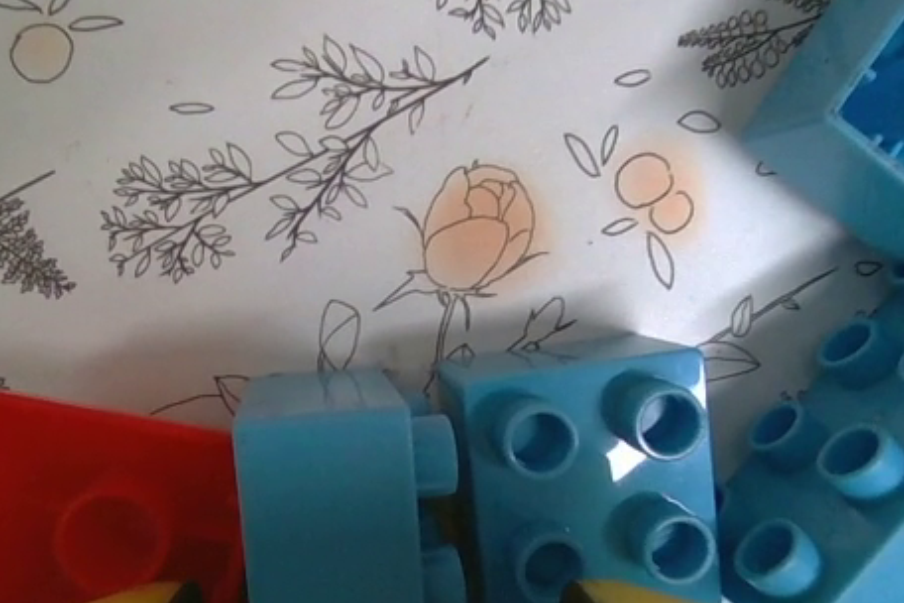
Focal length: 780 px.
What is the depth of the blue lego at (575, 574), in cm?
10.0
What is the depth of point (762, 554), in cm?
10.0
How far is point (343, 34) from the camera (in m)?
0.11
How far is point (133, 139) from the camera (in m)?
0.11
